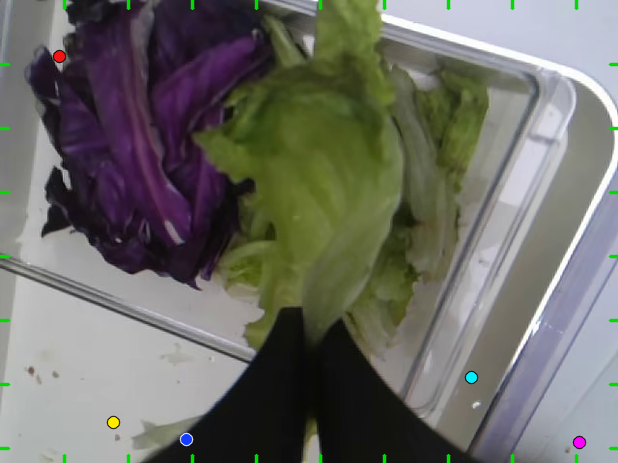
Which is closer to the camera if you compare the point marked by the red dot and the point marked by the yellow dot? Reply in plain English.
The point marked by the red dot is the nearer one.

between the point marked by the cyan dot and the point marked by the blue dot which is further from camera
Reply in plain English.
The point marked by the cyan dot sits farther back.

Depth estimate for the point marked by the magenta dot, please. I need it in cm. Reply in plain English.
22.1cm from the camera.

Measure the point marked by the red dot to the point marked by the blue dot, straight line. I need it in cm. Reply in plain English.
~20.8cm

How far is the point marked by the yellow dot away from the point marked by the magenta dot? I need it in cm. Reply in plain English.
About 24.2cm apart.

